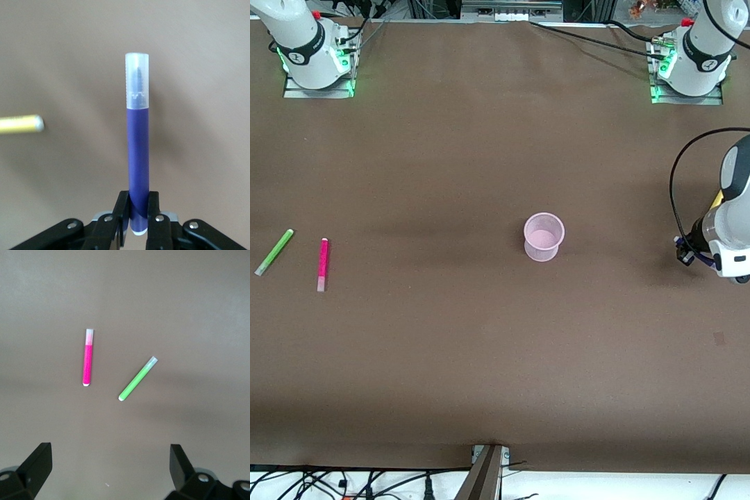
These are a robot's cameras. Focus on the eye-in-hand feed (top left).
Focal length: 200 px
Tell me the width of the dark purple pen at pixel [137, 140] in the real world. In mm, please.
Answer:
15 millimeters
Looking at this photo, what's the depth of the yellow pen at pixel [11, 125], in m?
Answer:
0.278 meters
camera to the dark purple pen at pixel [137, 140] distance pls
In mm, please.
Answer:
140 millimeters
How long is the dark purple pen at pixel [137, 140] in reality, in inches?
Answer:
5.2 inches
